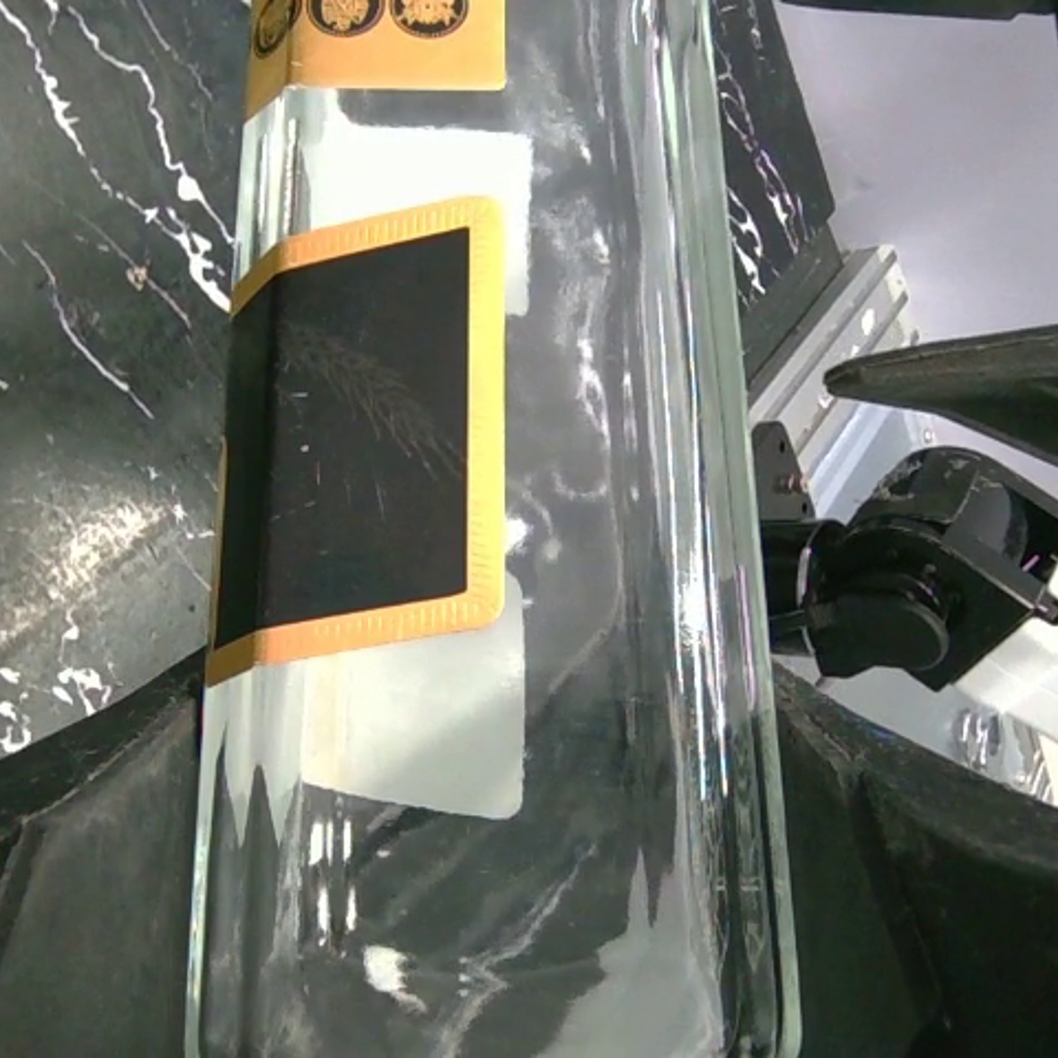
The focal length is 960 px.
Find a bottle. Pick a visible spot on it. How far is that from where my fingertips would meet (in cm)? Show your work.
Where the fingertips would meet: at (489, 652), depth ≈ 14.9 cm
Bottle: at (492, 860), depth ≈ 9.6 cm
Forward = object depth − fingertip depth = 9.6 − 14.9 = -5.3 cm
Right of the fingertips ≈ 0.1 cm
Down from the fingertips ≈ 1.5 cm
Straight-line distance = √(forward² + right² + down²) = √((-5.3)² + 0.1² + 1.5²) = 5.5 cm
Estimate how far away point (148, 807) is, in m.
0.099
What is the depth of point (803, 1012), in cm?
9.9
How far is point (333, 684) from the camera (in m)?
0.098
